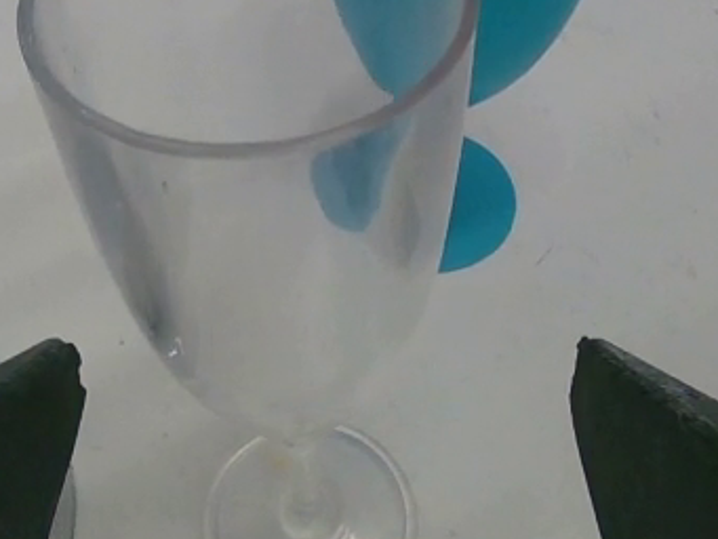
### distance camera the surface at (668, 36)
[centimeters] Round it. Tell me briefly.
Maybe 40 centimetres.

### distance camera the surface at (700, 203)
[centimeters] Round it. Tell me briefly.
Maybe 34 centimetres.

### distance camera the surface at (20, 333)
[centimeters] Round it. Tell me briefly.
Maybe 31 centimetres.

